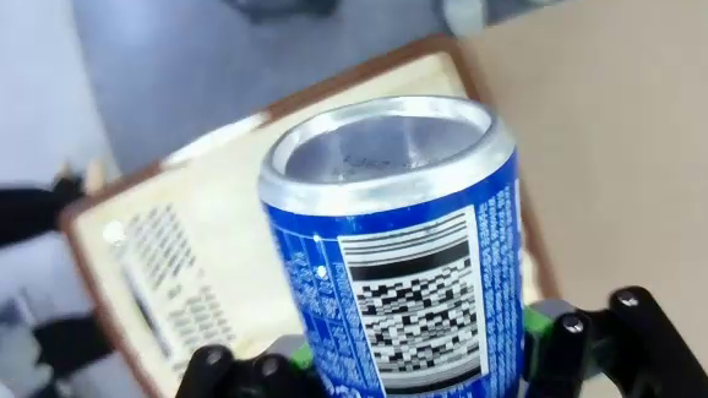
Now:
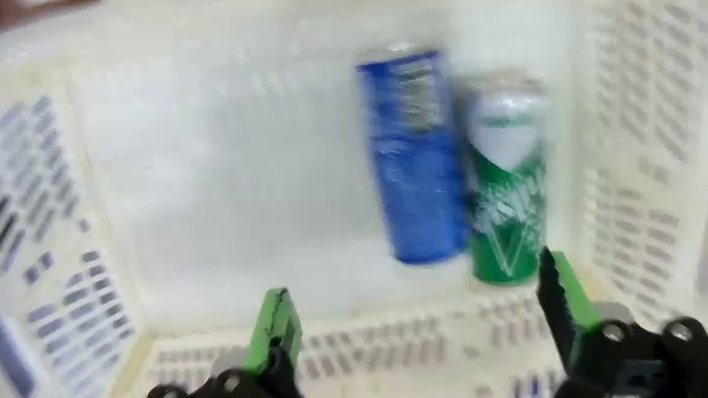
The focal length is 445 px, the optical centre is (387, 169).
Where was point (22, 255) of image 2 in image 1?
[164, 285]
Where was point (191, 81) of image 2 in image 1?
[249, 184]
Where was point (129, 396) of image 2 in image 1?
hidden
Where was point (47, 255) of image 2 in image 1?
[178, 287]
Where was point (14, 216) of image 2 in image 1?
[158, 264]
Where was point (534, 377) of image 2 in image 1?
hidden
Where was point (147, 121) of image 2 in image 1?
[229, 209]
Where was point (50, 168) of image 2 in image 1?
[177, 241]
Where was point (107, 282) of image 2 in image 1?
[216, 307]
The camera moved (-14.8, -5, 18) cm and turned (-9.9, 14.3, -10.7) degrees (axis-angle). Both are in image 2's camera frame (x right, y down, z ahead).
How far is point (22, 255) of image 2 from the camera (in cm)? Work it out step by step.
Match in image 1: (164, 285)
Lens distortion: too large to triangulate
Depth by eye ≈ 19.5 cm
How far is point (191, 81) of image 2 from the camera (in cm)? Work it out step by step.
Match in image 1: (249, 184)
Lens distortion: too large to triangulate
Depth by eye ≈ 26.6 cm
